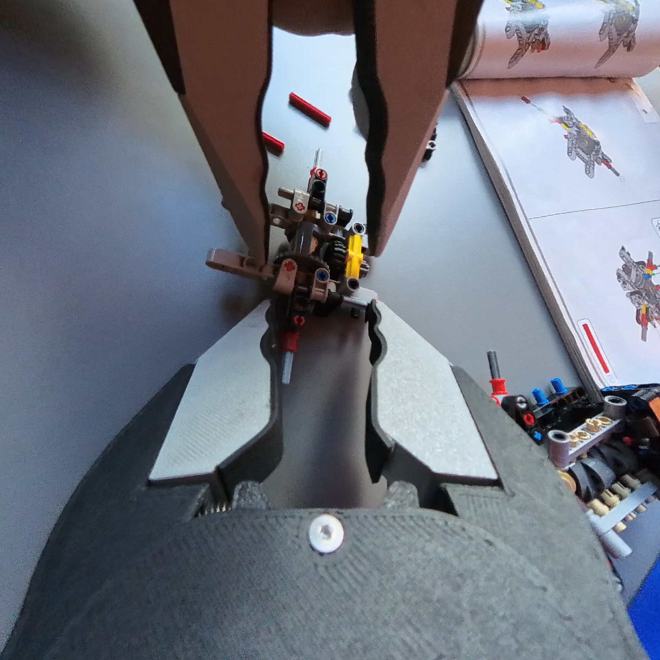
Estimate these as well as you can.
In the real scene, pixel column 357, row 114 and the gear assembly at column 307, row 261 are separated by 7.6 centimetres, point to point.
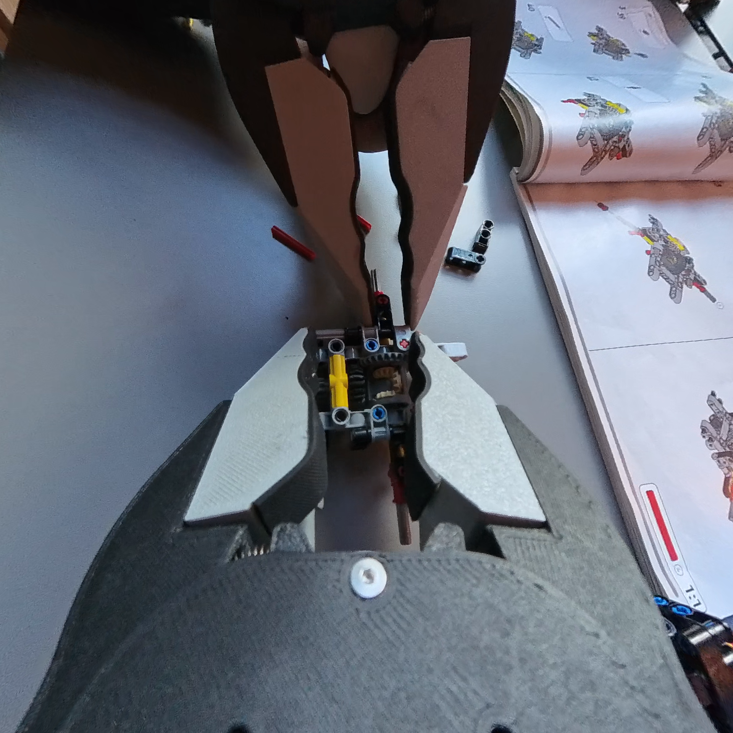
In the real scene, the grey table at column 119, row 277 and the small gearbox assembly at column 365, row 380 are separated by 14.6 centimetres, point to point.
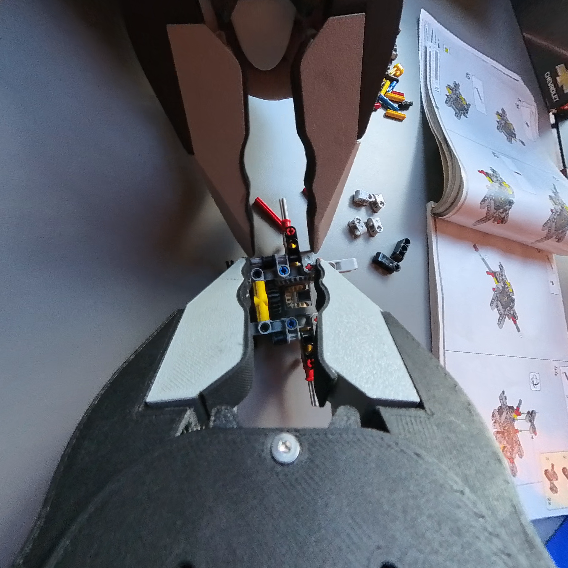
In the real scene, the grey tabletop at column 92, row 184 and the yellow connector at column 260, row 299 are separated by 12.2 centimetres, point to point.
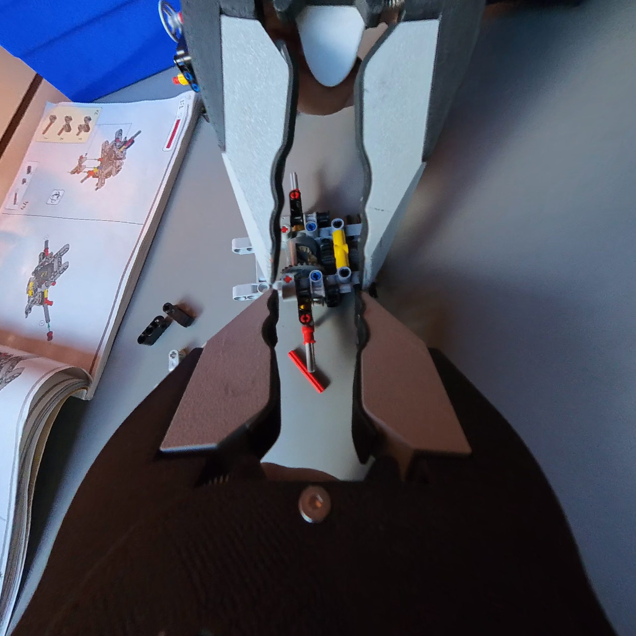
In the real scene, the blue box at column 86, row 44 and the grey axle at column 311, row 354 are separated by 35.0 centimetres, point to point.
